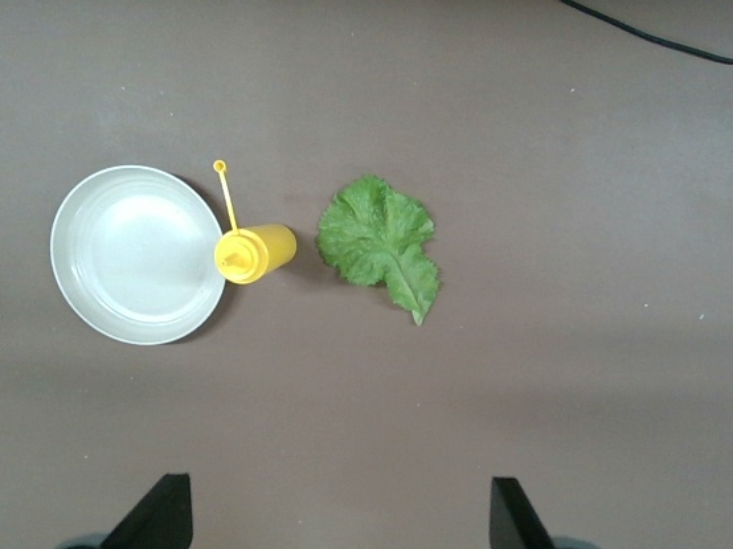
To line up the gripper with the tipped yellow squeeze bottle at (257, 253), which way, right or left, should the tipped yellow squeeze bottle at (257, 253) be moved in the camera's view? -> right
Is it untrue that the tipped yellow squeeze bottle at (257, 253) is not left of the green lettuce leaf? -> yes
